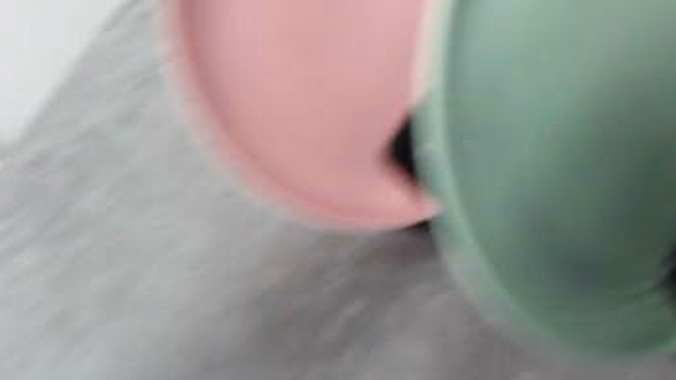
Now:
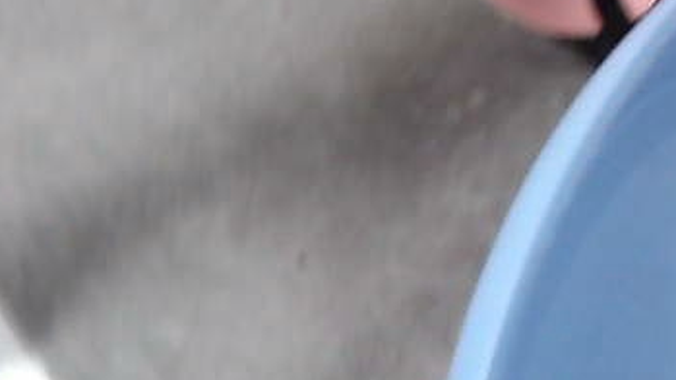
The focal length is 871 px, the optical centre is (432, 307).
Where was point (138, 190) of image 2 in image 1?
out of view
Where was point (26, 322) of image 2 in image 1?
out of view
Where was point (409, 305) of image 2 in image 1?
out of view
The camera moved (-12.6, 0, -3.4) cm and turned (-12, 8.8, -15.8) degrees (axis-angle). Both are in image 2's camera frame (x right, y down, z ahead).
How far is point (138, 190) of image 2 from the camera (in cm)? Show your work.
Same point in image 1: out of view, so can't triangulate
Estimated depth ≈ 52.9 cm
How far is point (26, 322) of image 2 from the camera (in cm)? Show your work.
Same point in image 1: out of view, so can't triangulate
Estimated depth ≈ 51.6 cm
